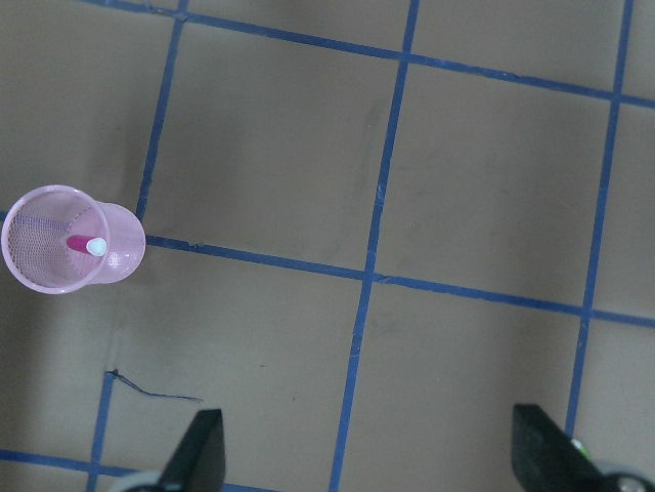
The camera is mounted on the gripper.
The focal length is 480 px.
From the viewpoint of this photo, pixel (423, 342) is 50.3 cm away.
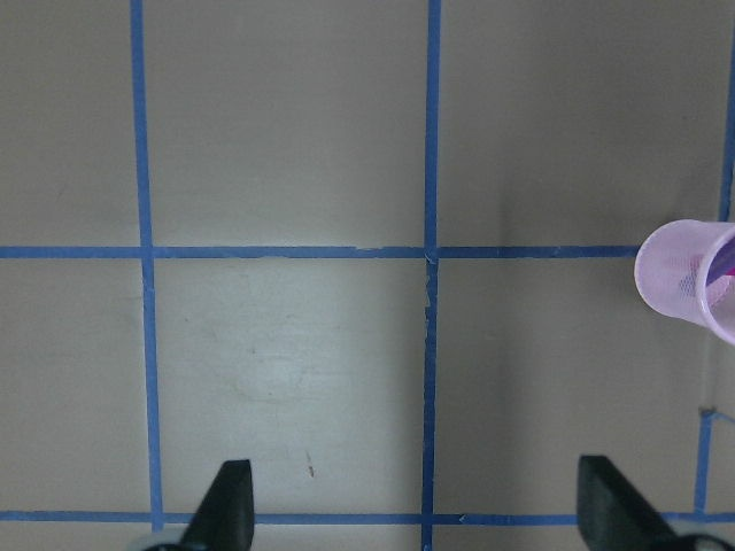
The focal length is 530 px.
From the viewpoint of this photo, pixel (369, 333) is 45.5 cm away.
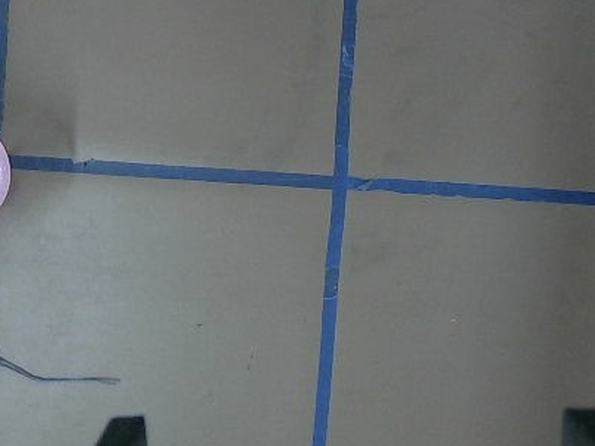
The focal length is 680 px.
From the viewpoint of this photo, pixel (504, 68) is 48.4 cm away.
